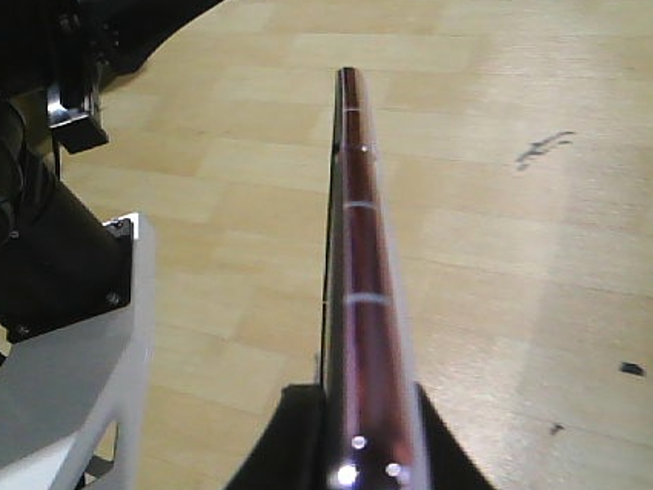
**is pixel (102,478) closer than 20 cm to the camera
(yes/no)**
No

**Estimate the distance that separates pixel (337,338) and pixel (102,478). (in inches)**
I'd say 19.9 in.

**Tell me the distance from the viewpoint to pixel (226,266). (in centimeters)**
Somewhere near 159.8 cm.

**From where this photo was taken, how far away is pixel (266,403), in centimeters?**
137.1 cm.

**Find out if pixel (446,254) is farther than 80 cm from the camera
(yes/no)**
Yes

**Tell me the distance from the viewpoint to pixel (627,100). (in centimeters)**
Roughly 153.1 cm.

